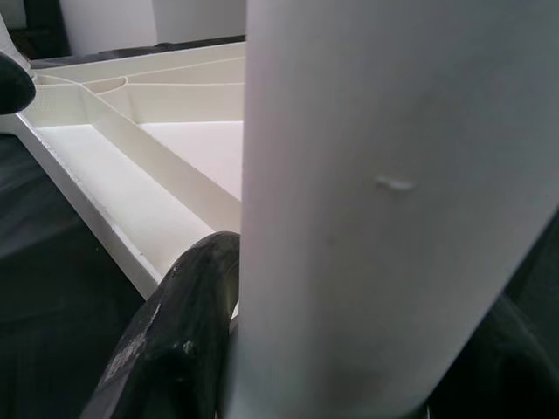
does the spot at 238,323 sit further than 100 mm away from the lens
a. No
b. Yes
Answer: a
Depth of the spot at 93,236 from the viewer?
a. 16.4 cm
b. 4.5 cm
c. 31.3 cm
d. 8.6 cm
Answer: a
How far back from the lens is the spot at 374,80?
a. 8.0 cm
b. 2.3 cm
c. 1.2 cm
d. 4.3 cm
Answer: d
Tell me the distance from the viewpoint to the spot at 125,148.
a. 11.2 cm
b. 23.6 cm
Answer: b
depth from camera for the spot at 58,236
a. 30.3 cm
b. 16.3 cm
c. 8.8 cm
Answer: b
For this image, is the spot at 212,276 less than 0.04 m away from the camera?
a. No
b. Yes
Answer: a
